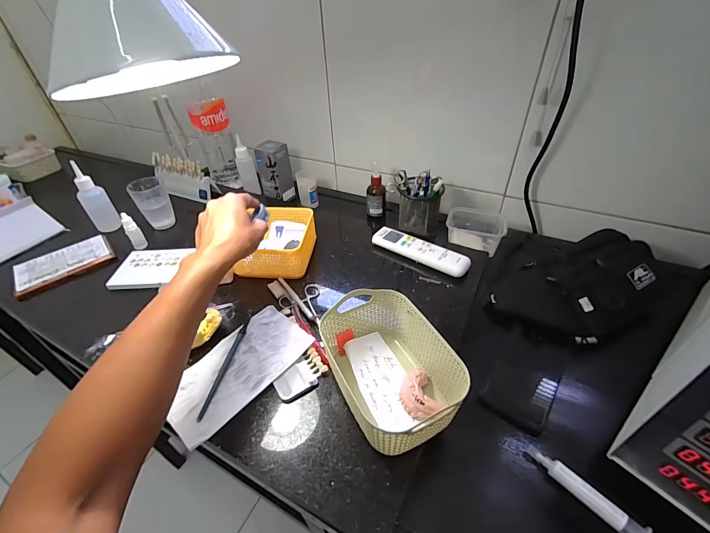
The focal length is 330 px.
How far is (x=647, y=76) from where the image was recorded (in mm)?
502

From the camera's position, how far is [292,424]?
0.707m

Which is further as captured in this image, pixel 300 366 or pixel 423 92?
pixel 423 92

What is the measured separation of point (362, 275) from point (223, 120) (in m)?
0.520

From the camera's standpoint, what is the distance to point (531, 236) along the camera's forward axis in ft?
2.176

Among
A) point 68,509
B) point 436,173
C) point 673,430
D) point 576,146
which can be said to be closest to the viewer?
point 68,509

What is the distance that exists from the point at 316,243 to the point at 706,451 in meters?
0.560

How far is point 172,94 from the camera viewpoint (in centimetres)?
73.6

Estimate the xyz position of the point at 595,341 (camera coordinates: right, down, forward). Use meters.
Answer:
(0.331, 0.104, 0.456)

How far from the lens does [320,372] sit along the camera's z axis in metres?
0.427

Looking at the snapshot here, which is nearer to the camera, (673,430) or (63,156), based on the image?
(673,430)

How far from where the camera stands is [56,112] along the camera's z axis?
1.283 m

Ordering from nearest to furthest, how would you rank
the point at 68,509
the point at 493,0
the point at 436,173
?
the point at 68,509 < the point at 493,0 < the point at 436,173

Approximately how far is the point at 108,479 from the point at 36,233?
0.836 m

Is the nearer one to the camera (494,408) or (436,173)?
(494,408)

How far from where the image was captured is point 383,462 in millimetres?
351

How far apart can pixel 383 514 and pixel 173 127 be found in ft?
2.836

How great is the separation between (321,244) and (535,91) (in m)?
0.451

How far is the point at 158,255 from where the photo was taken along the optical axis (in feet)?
2.053

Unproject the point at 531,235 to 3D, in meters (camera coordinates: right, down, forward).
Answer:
(0.354, -0.063, 0.663)

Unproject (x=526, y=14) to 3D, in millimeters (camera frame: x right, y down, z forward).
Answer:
(263, -386, 508)

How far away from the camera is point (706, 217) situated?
1.701 feet

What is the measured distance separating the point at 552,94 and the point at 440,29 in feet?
0.760
